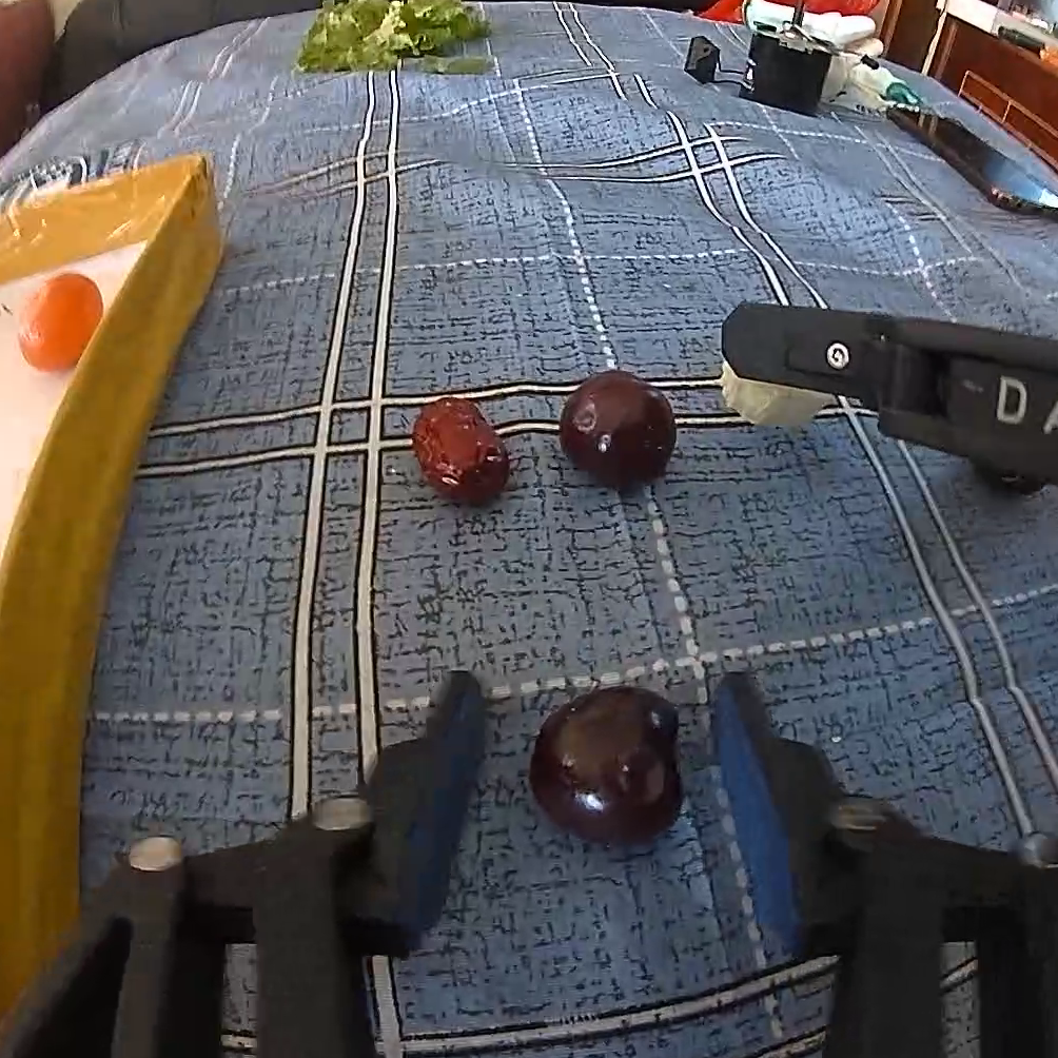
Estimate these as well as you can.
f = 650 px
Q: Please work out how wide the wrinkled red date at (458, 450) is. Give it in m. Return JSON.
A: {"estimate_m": 0.020}
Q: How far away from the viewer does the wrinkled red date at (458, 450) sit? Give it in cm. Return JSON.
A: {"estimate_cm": 14.6}
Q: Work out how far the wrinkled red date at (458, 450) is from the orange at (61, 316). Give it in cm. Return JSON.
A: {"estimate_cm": 15.4}
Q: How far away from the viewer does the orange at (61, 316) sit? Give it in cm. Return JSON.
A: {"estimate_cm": 15.0}
